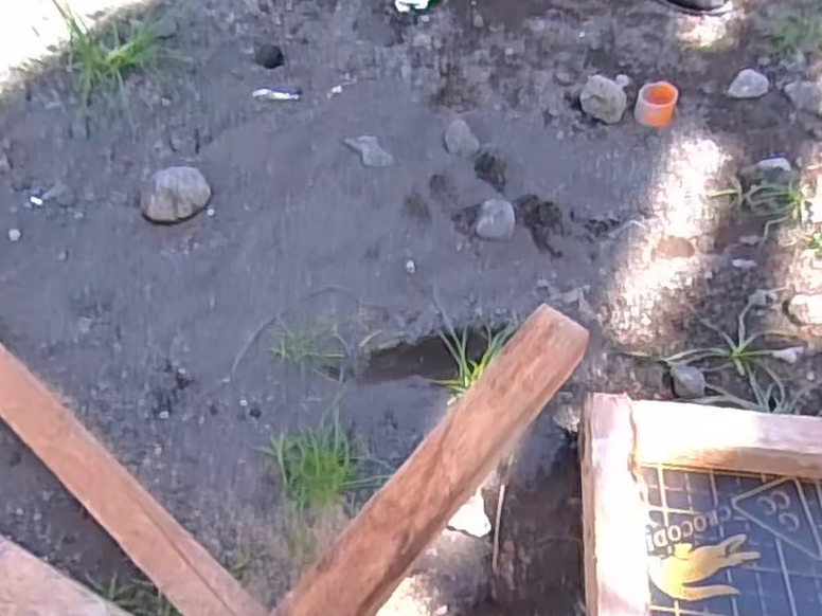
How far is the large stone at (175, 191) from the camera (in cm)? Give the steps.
Opposite edges: (140, 195), (211, 195)
True size ≈ 10.0 cm
Size in pixels = 211 - 140 = 71 px
Focal length ≈ 750 px
Distance = focal length * true size / size in pixels = 750 * 10.0 / 71 = 105.6 cm
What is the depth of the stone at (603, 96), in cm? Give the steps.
Opposite edges: (581, 89), (626, 108)
True size ≈ 8.4 cm
Size in pixels = sqrt((626 - 581)^2 + (108 - 89)^2) = 49 px
Distance = focal length * true size / size in pixels = 750 * 8.4 / 49 = 128.6 cm
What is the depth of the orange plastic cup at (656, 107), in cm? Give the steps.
Opposite edges: (656, 81), (656, 127)
True size ≈ 7.9 cm
Size in pixels = 127 - 81 = 46 px
Distance = focal length * true size / size in pixels = 750 * 7.9 / 46 = 128.8 cm
